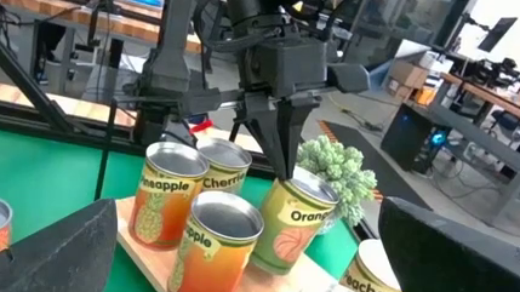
1. how far ahead of the gripper tips is the small can at (176,169) along its axis
a) 44.8 centimeters
b) 27.4 centimeters
c) 73.4 centimeters
b
2. Does the small can at (176,169) lie on the left-hand or right-hand side of the gripper?
a) right
b) left
b
